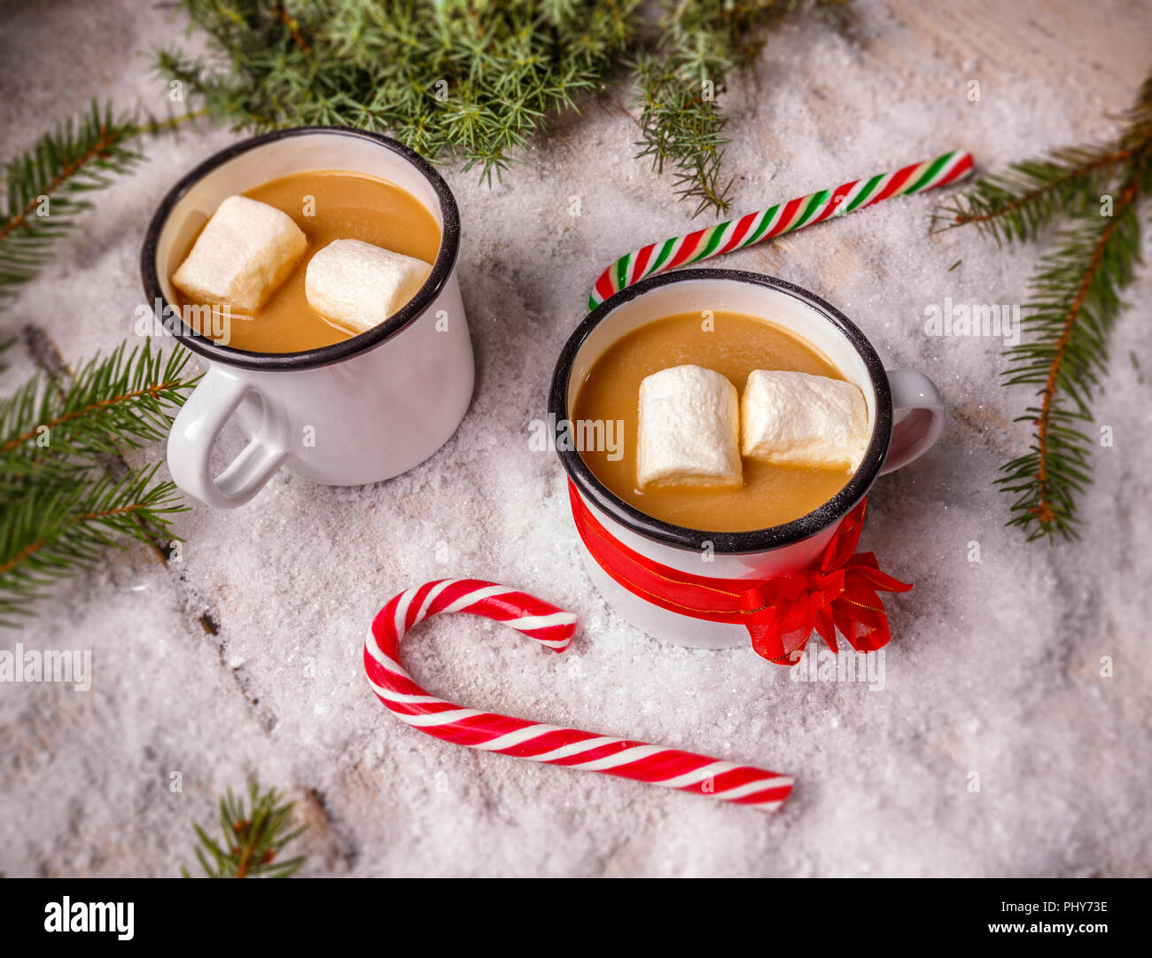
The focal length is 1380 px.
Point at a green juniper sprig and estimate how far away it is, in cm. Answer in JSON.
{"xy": [681, 133], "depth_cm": 40.9}
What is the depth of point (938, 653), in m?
0.37
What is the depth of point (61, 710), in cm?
36.7
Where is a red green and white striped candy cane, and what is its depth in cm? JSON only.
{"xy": [778, 222], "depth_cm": 41.4}
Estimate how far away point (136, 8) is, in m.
0.46
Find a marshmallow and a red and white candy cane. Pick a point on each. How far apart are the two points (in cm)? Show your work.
Marshmallow: pixel (241, 254), depth: about 36.1 cm
Red and white candy cane: pixel (526, 731), depth: about 35.6 cm
Gap in the image plane: about 14.4 cm
Depth gap = 36.1 - 35.6 = 0.5 cm
Total distance = sqrt(gap in the image plane^2 + depth gap^2) = sqrt(14.4^2 + 0.5^2) = 14.4 cm
